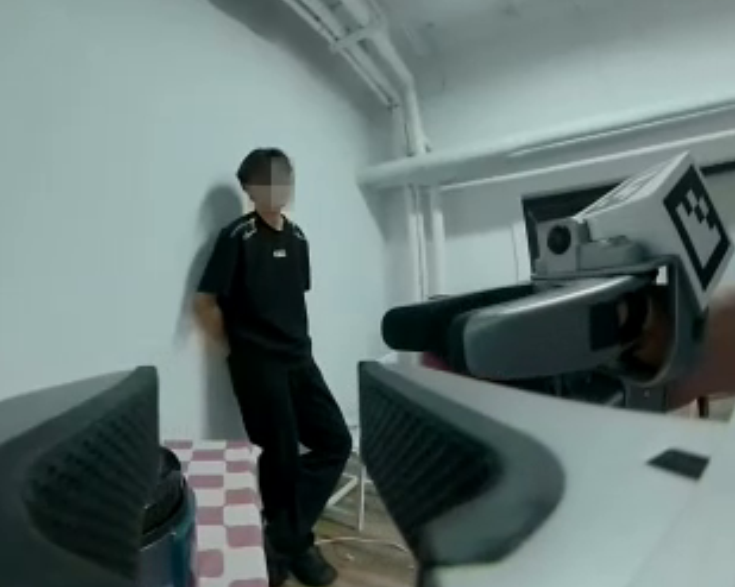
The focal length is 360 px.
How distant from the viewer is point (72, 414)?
59 mm

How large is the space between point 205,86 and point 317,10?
0.841 metres

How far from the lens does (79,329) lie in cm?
86.3

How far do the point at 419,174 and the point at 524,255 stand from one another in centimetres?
99.4

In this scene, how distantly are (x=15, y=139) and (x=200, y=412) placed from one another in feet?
3.854

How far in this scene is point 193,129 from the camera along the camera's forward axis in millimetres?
1199

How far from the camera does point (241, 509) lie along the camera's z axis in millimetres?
663

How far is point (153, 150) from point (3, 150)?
0.526 meters

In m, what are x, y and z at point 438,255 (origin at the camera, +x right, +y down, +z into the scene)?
(0.530, -0.269, 2.751)

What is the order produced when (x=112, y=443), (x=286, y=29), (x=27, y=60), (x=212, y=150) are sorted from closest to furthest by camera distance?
(x=112, y=443), (x=27, y=60), (x=212, y=150), (x=286, y=29)

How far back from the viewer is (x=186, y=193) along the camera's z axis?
47.03 inches

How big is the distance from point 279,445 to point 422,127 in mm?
2449

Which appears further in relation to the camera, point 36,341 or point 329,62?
point 329,62

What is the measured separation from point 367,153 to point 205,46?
1686 mm

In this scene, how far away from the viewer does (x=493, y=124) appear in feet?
8.376

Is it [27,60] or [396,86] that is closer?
[27,60]

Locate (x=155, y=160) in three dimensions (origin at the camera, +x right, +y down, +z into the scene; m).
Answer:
(-0.737, -0.452, 1.051)

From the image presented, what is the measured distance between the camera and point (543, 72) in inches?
93.60

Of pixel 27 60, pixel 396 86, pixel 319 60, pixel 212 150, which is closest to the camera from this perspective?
pixel 27 60

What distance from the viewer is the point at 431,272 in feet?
9.185

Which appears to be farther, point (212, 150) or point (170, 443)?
point (212, 150)

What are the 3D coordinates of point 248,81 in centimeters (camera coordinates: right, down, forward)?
(-54.4, -102.9, 147.7)

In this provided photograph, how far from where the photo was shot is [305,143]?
194.3cm
